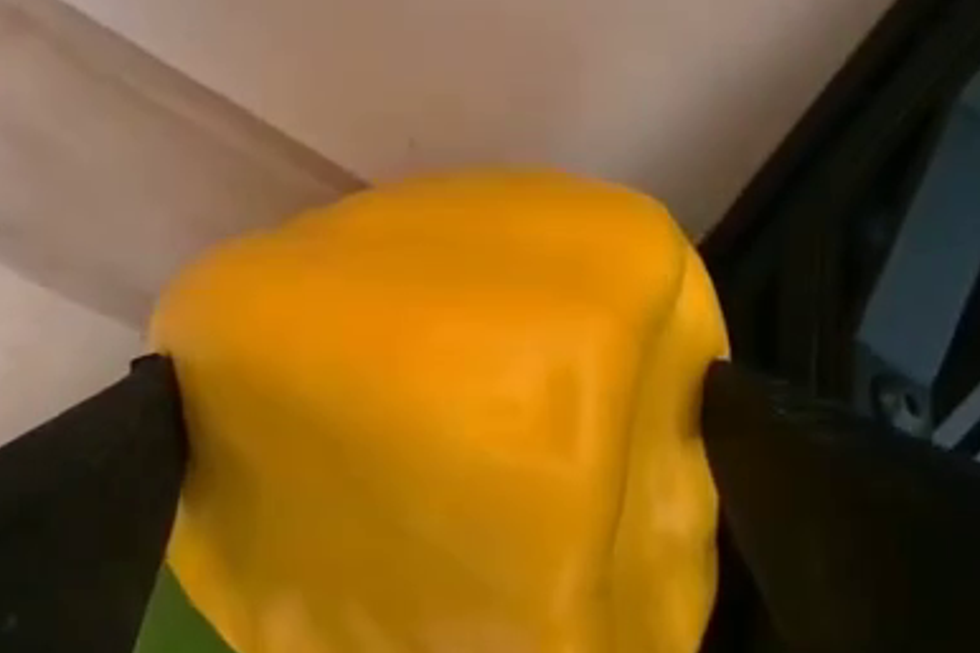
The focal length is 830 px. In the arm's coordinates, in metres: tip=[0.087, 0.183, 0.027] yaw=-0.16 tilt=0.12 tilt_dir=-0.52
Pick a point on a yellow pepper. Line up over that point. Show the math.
Yellow pepper: at (443, 346)
Going straight down, the gripper lands at: (462, 389)
Error right in the picture ≈ -0.005 m
Error up in the picture ≈ 0.013 m
Picture right, in the arm's axes = (cos(yaw), sin(yaw)) = (cos(-0.16), sin(-0.16)) = (0.987, -0.159)
Picture up, in the arm's axes = (-sin(yaw), cos(yaw)) = (0.159, 0.987)
Move = error right × picture right + error up × picture up = -0.005 × (0.987, -0.159) + 0.013 × (0.159, 0.987) = (-0.003, 0.014) m
Target = tip + move = (0.087, 0.183) + (-0.003, 0.014) = (0.084, 0.197) m
Distance to move = √((-0.003)² + 0.014²) = 0.014 m
Lined up before the move (within 0.02 m)? 0.014 < 0.02, so yes
